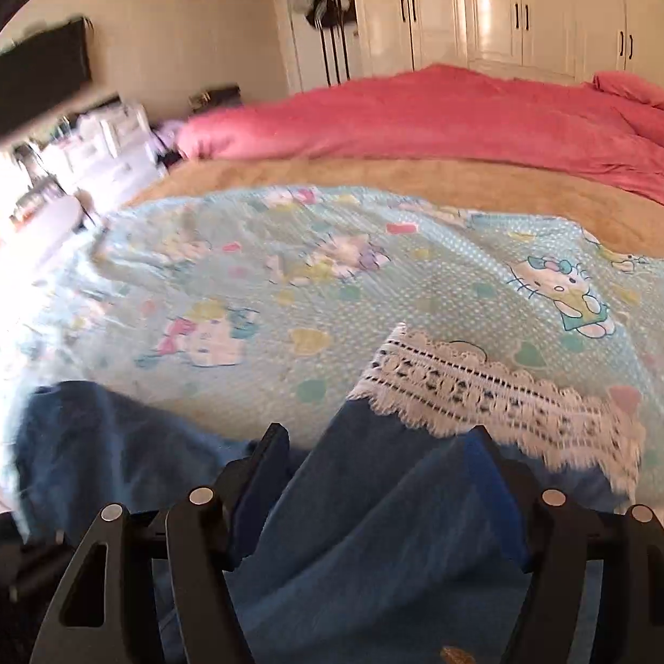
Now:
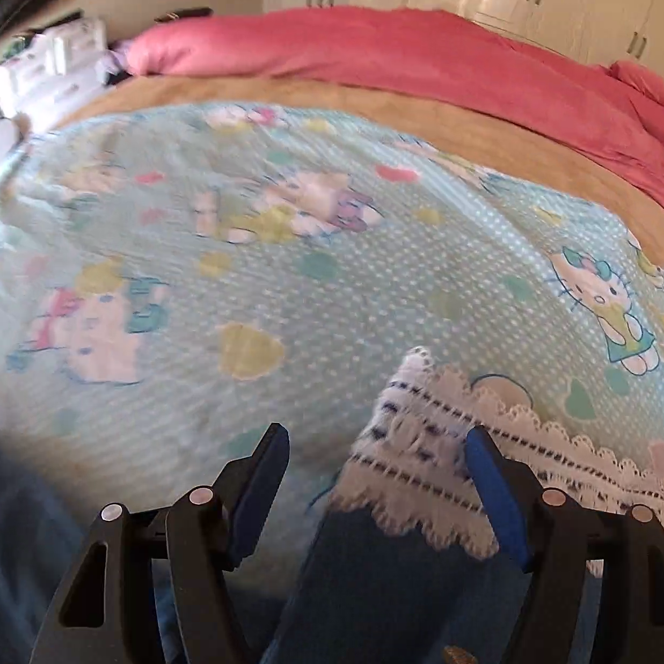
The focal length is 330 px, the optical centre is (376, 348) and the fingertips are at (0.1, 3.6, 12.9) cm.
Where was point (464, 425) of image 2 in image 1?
[428, 359]
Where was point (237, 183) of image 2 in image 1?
[294, 248]
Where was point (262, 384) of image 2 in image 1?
[317, 356]
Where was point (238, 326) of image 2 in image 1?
[302, 329]
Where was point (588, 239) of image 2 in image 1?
[553, 246]
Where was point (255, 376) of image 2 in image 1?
[313, 352]
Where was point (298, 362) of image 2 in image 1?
[337, 344]
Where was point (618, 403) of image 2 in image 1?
[572, 358]
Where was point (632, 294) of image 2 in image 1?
[587, 279]
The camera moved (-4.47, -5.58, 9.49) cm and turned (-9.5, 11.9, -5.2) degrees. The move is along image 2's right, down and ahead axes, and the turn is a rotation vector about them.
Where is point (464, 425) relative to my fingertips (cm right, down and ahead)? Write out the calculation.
Match in image 1: (428, 359)
Lens distortion: small
Without the rotation = (428, 359) rotated by (9.5, -11.9, 5.2) degrees = (360, 306)
Shift in y = 306 − 425 = -119 px
Pixels from centre = 306 − 348 = -42 px
Depth = (focal length × move down − pixels from centre × move ahead) ÷ shift = (330 × (-5.58) − (-42) × 9.49) ÷ (-119) = (-1841.4 − (-398.58)) ÷ (-119) = -1442.82 ÷ (-119) = 12.1 cm
Right of the camera ≈ 3.4 cm
Down from the camera ≈ 3.0 cm
Offset = (right, down, depth) − fingertips = (3.4, 3.0, 12.1) − (0.1, 3.6, 12.9) = (3.3, -0.6, -0.8) cm
If I closed now, would that point be between the fingertips? maybe
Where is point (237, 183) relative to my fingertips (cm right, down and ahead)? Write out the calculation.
Match in image 1: (294, 248)
Lens distortion: too large to triangulate
Depth ≈ 20.6 cm
Right of the camera ≈ -10.3 cm
Down from the camera ≈ -12.1 cm
Offset = (right, down, depth) − fingertips = (-10.3, -12.1, 20.6) − (0.1, 3.6, 12.9) = (-10.4, -15.7, 7.7) cm
If I closed now, would that point be between the fingertips? no
